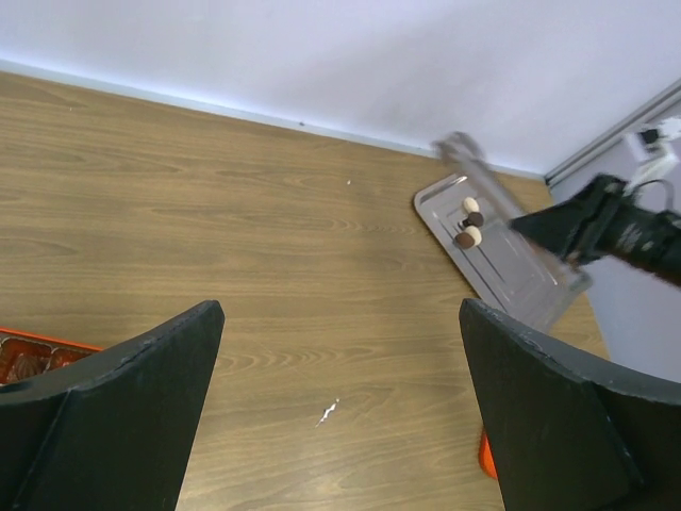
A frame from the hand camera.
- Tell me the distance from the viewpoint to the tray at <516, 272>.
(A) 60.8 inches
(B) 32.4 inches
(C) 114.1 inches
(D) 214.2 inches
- B
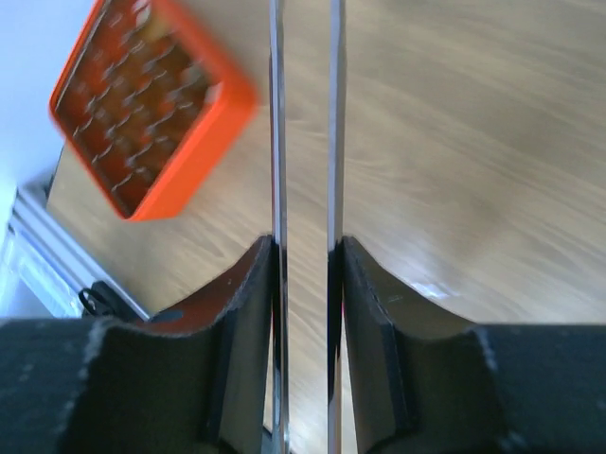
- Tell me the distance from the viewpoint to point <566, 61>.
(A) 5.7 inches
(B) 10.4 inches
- B
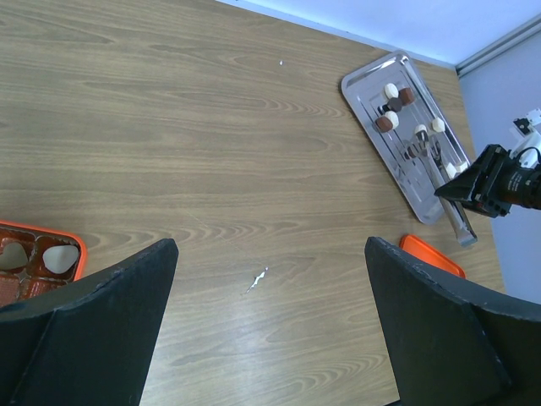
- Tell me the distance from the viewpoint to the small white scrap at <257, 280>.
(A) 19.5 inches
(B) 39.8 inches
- A
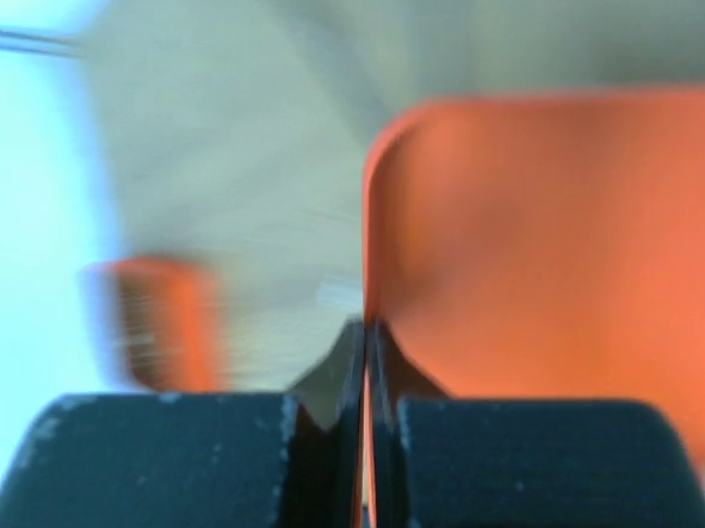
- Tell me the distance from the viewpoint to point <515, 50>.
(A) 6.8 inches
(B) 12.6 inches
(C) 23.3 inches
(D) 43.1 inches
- B
